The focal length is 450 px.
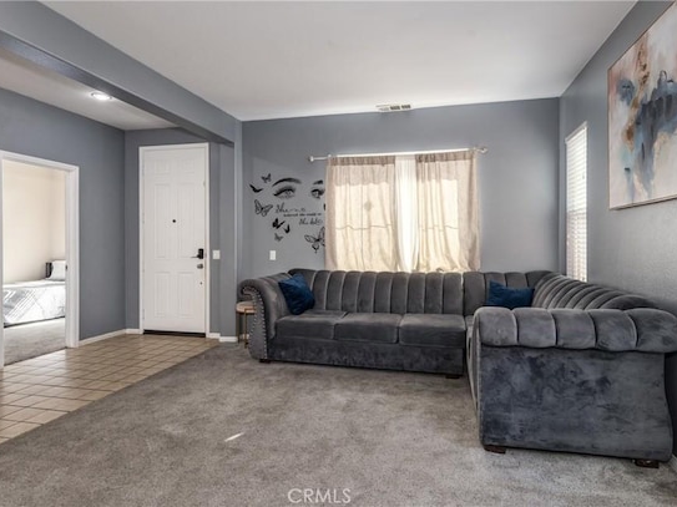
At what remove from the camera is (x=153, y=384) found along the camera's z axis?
3.66m

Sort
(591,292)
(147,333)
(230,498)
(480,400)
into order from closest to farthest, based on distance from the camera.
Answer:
(230,498) < (480,400) < (591,292) < (147,333)

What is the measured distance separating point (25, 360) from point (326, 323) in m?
3.05

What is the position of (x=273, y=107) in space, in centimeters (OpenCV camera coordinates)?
(-71, -159, 489)

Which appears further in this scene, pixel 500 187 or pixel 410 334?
pixel 500 187

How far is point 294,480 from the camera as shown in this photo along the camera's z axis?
2217 millimetres

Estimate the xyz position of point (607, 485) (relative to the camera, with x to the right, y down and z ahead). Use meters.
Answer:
(1.29, 1.11, 2.21)

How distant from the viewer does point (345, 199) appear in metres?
5.06

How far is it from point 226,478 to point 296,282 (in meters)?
2.51

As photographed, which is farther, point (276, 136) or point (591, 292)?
point (276, 136)

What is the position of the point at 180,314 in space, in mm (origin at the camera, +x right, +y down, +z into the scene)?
(-2018, 777, 5664)

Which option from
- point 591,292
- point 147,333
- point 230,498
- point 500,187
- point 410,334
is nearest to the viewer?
point 230,498

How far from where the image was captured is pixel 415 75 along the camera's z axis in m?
3.96

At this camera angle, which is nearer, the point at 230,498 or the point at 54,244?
the point at 230,498

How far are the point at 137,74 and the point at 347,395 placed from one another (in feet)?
9.92

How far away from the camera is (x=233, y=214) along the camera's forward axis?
5.26 metres

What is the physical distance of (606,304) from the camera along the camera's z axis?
2.55 metres

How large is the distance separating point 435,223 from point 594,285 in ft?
6.18

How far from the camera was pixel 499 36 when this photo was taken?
322cm

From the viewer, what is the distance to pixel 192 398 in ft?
11.0

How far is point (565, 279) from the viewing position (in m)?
3.73

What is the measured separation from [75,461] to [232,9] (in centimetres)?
277

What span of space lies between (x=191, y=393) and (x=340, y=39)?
9.44 feet
